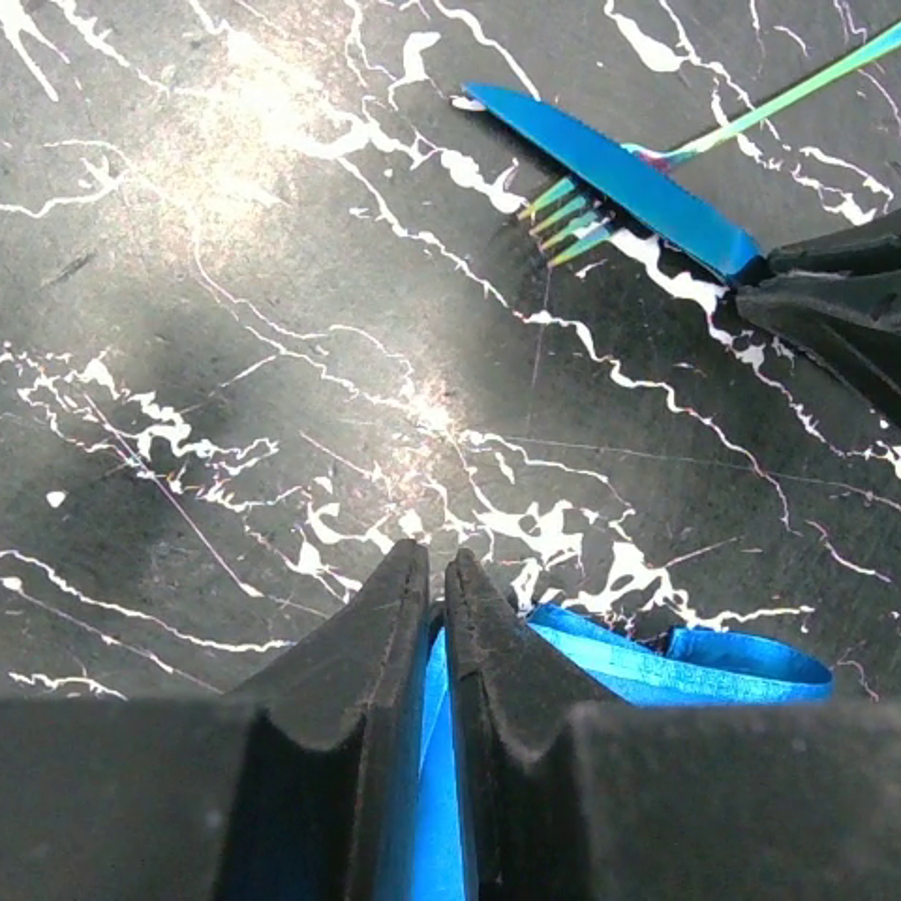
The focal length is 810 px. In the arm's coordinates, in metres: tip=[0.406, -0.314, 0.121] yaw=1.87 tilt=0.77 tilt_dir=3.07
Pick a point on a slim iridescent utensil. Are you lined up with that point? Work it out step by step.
Slim iridescent utensil: at (579, 207)
Spot straight below the gripper: (322, 462)
Gap right in the picture ≈ 0.083 m
Gap up in the picture ≈ 0.078 m
Picture right, in the arm's axes = (cos(yaw), sin(yaw)) = (cos(1.87), sin(1.87)) = (-0.295, 0.956)
Picture up, in the arm's axes = (-sin(yaw), cos(yaw)) = (-0.956, -0.295)
Move = gap right * picture right + gap up * picture up = 0.083 * (-0.295, 0.956) + 0.078 * (-0.956, -0.295) = (-0.099, 0.056) m
Goal = tip + move = (0.406, -0.314) + (-0.099, 0.056) = (0.307, -0.258) m
Length of the move = sqrt((-0.099)^2 + 0.056^2) = 0.114 m
Lined up (within 0.02 m)? 0.114 >= 0.02, so no
